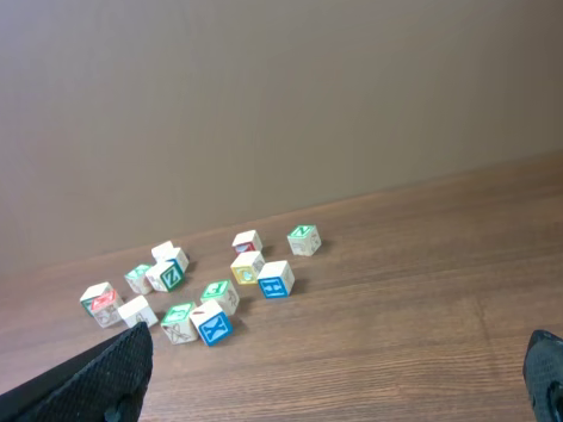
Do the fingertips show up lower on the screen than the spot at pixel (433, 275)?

Yes.

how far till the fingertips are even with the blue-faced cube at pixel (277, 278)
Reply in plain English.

29.1 centimeters more.

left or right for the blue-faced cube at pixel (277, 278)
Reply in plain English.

Left for the blue-faced cube at pixel (277, 278).

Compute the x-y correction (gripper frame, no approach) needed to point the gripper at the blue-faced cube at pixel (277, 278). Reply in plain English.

You'd move 7.1 centimeters to the left and 18.4 centimeters down.

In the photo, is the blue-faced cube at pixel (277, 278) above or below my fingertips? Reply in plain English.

The blue-faced cube at pixel (277, 278) appears above the fingertips in the photo.

